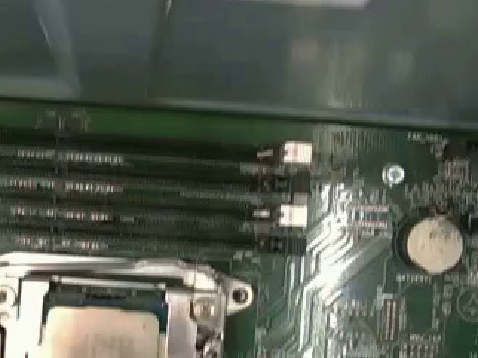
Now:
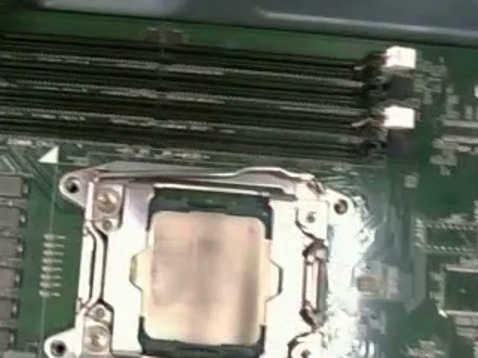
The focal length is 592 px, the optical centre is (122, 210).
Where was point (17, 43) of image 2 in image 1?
out of view
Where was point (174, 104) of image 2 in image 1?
[72, 194]
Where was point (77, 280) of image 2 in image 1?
out of view
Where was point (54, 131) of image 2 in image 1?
out of view
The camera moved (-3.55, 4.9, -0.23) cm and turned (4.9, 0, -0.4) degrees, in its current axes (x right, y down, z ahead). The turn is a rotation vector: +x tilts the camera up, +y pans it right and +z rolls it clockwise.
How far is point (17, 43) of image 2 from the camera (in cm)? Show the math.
Same point in image 1: out of view, so can't triangulate
Depth by eye ≈ 20.5 cm
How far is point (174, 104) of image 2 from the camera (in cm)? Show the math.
Same point in image 1: (72, 194)
Lens distortion: small
Without the rotation = (72, 194) rotated by (-4.9, 0, 0.4) degrees = (72, 244)
Shift in y = 244 - 104 = 140 px
Pixels from centre = 244 - 210 = 34 px
Depth = (focal length × move down - pixels from centre × move ahead) / shift = (592 × 4.9 - 34 × (-0.23)) / 140 = (2900.8 - (-7.82)) / 140 = 2908.62 / 140 = 20.8 cm
